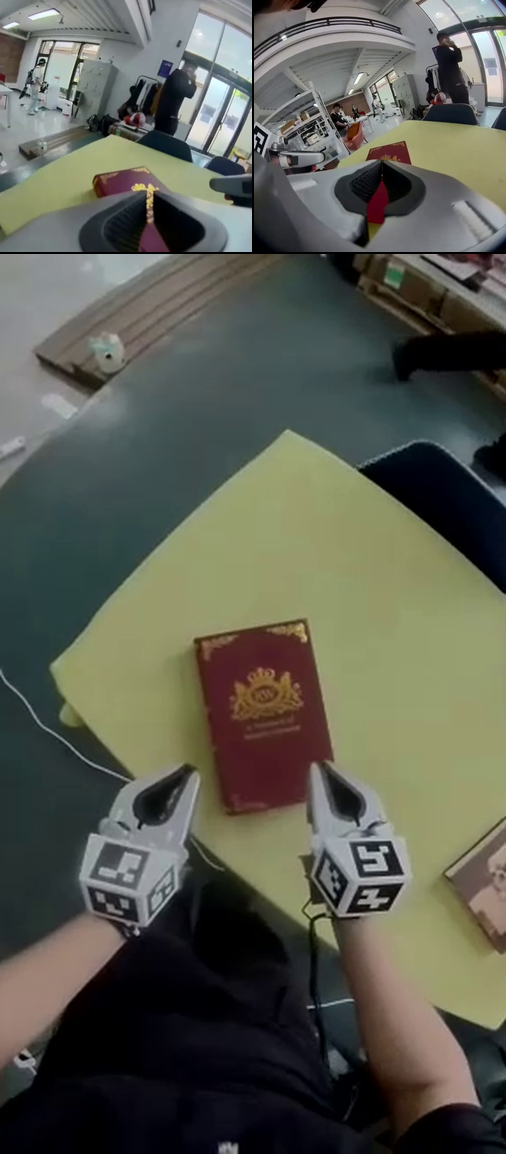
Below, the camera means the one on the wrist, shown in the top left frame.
Compared with the spot at pixel (68, 49), is the red book at (123, 180) farther from the camera? Yes or no? Answer: no
Compared with the spot at pixel (182, 155), is the spot at pixel (219, 149) farther from the camera? Yes or no? Answer: yes
Compared with the spot at pixel (95, 98), is the spot at pixel (70, 44) farther from the camera? Yes or no? Answer: yes
The spot at pixel (173, 46) is how far from the camera? Answer: Estimated at 2.64 m.
What's the depth of the spot at pixel (214, 90) in this frame? Answer: About 2.76 m.
